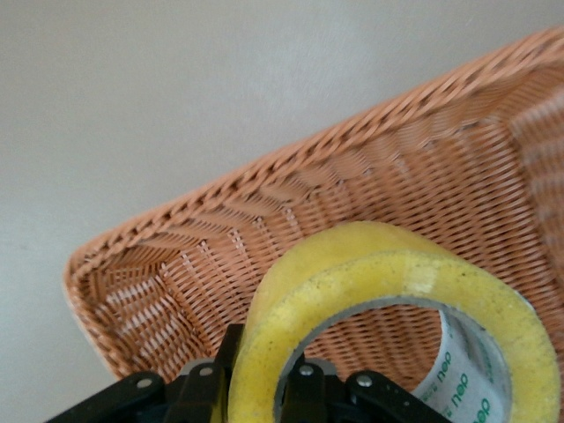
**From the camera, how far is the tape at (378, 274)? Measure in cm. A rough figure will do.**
The depth is 10 cm.

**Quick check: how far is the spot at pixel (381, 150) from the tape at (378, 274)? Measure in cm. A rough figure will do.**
That's roughly 13 cm.

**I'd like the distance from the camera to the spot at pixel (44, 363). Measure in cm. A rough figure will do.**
Looks like 32 cm.

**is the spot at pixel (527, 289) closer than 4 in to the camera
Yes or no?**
no

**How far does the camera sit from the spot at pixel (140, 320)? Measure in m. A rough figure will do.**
Looks like 0.25 m.

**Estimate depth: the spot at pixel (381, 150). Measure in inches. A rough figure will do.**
The camera is 8 in from the spot at pixel (381, 150).

